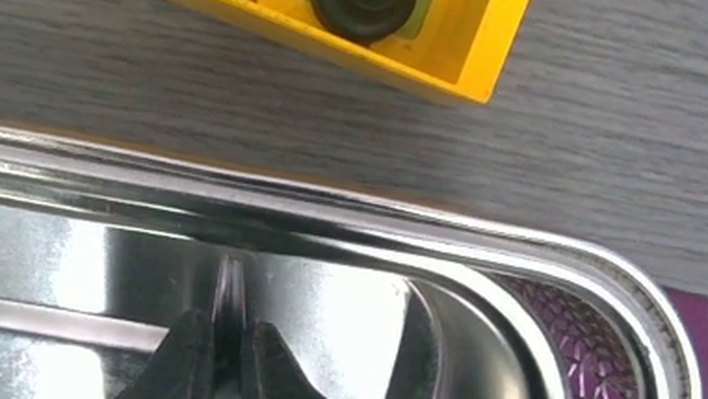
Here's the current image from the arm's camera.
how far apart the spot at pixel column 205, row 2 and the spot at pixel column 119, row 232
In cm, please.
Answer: 4.7 centimetres
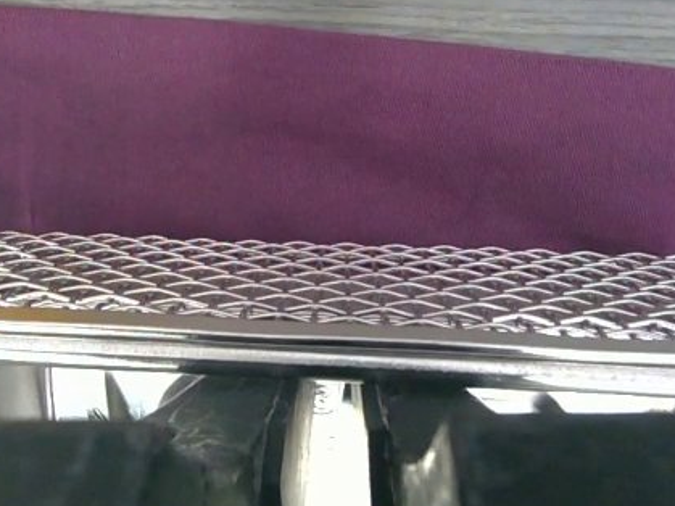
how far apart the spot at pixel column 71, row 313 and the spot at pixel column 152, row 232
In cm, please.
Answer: 6.9 centimetres
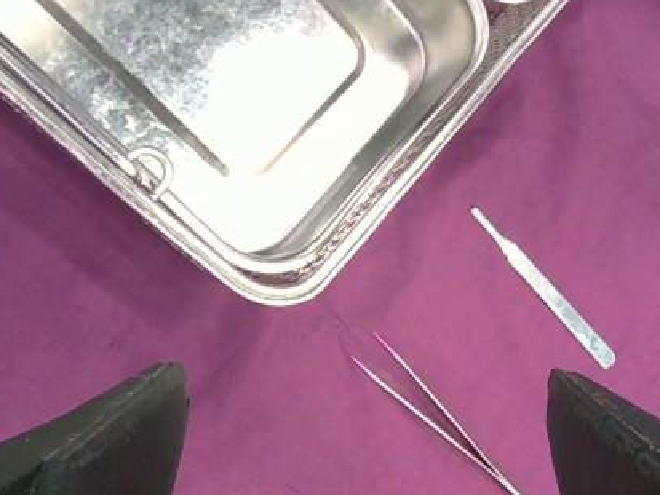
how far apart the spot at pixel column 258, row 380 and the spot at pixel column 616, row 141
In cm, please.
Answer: 24.1 centimetres
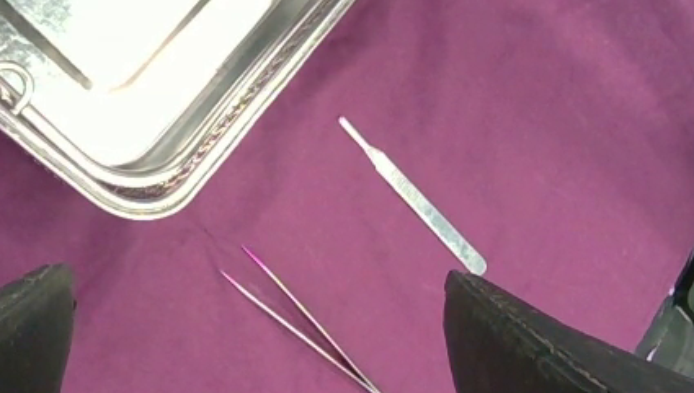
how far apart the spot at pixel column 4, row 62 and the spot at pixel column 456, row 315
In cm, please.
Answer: 22.5 centimetres
